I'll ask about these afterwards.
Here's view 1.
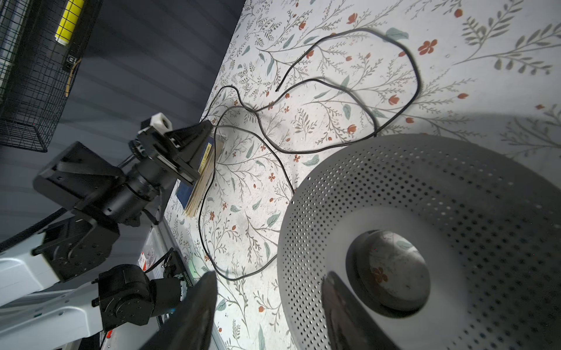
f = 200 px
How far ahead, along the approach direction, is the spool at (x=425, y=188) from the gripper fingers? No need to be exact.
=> 54 millimetres
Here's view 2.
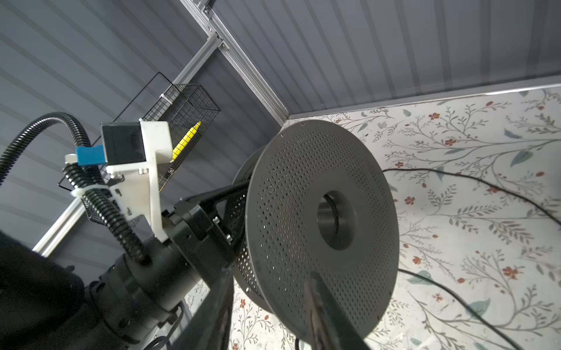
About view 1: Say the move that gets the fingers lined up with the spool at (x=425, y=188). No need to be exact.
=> Right 110 millimetres, up 15 millimetres
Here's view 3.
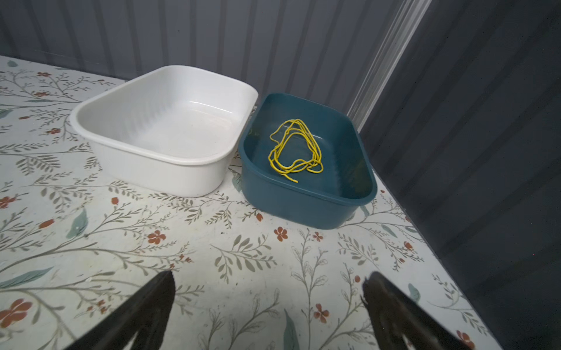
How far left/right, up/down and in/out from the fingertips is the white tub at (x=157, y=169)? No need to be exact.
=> Left 107 millimetres, up 2 millimetres, forward 111 millimetres
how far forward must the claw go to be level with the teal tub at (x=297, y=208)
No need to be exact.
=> 111 millimetres
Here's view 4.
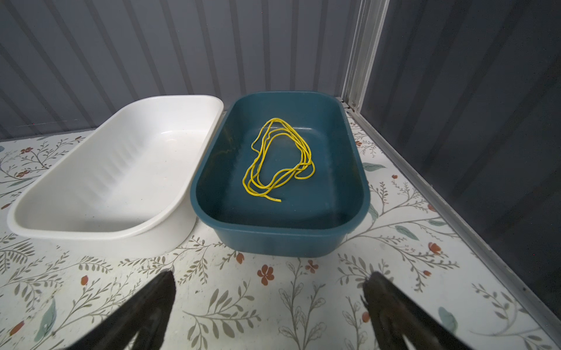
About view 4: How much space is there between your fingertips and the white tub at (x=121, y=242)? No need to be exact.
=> 142 millimetres
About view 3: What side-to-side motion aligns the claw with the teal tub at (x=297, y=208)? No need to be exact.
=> Right 32 millimetres
